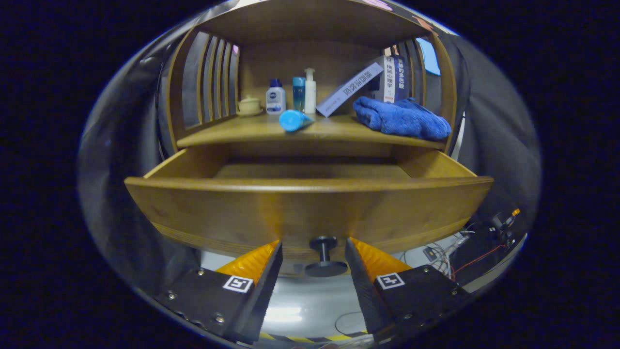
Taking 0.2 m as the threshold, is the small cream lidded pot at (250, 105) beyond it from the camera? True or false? True
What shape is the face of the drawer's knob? Round
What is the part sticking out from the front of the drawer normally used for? Pulling the drawer open
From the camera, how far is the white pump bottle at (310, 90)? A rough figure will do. 0.42 m
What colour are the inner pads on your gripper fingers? Orange-yellow
